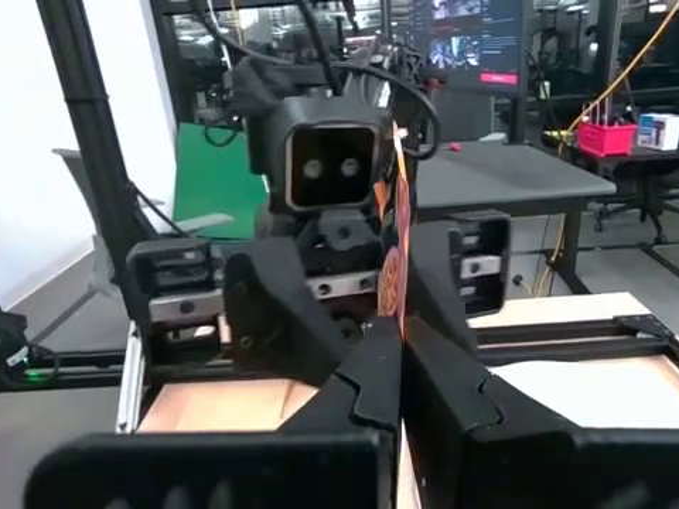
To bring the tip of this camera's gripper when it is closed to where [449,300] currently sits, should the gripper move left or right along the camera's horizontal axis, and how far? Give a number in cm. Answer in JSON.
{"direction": "right", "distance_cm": 2.6}

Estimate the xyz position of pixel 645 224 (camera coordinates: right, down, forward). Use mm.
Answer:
(2374, -236, 3430)

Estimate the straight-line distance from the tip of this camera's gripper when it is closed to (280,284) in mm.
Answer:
79

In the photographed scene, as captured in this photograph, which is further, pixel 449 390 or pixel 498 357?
pixel 498 357

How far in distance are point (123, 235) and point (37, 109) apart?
113.77 inches

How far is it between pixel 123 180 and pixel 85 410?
1.733m

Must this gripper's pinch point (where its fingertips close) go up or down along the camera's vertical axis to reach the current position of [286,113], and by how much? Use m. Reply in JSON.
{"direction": "up", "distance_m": 0.085}

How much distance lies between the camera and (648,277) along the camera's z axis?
2661mm

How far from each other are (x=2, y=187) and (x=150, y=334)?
3.187 meters

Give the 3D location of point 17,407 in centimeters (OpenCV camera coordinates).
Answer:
(-136.7, 65.3, 199.5)

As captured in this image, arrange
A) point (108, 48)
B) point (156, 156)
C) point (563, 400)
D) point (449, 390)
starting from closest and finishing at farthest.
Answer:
point (449, 390) < point (563, 400) < point (108, 48) < point (156, 156)

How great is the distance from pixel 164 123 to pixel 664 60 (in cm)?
394.7

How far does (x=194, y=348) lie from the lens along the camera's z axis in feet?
0.693

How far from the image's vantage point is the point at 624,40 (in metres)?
3.289

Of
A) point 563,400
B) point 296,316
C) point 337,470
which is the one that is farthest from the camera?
point 563,400

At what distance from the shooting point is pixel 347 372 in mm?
75

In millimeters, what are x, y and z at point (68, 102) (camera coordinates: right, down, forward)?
(-315, -177, 545)

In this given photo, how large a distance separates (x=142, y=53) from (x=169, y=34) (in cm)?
29.4

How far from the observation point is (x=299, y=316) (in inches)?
6.49

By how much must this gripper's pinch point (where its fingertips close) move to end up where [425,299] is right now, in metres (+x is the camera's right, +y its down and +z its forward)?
(0.018, -0.002, 0.069)

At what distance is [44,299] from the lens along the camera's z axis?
9.877ft

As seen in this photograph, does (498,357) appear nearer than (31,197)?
Yes

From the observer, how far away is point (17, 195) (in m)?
2.826

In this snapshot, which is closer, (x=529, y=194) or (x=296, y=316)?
(x=296, y=316)

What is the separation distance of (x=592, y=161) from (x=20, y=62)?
325.2 centimetres

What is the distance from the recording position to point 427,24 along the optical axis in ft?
4.037

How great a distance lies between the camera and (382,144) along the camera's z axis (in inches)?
8.42
